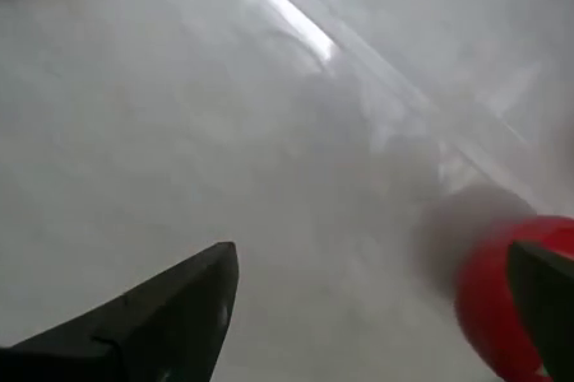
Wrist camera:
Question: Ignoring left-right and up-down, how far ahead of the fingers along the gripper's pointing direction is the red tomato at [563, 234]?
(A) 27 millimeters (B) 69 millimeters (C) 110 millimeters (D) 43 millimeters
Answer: (D) 43 millimeters

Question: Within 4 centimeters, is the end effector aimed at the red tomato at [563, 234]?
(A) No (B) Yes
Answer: (A) No

